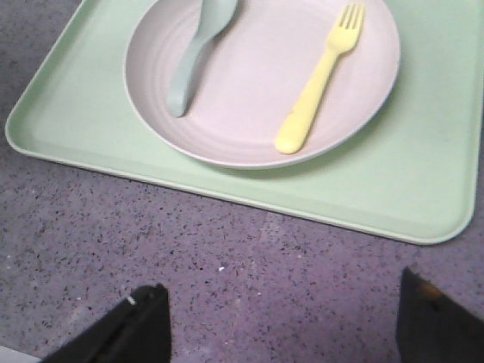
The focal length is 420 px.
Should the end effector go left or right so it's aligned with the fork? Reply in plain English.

I'm going with right.

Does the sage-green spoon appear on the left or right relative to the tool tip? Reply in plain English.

Left, I think.

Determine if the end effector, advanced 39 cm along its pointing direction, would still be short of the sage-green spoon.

no

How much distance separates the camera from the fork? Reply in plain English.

Depth: 37.5 cm.

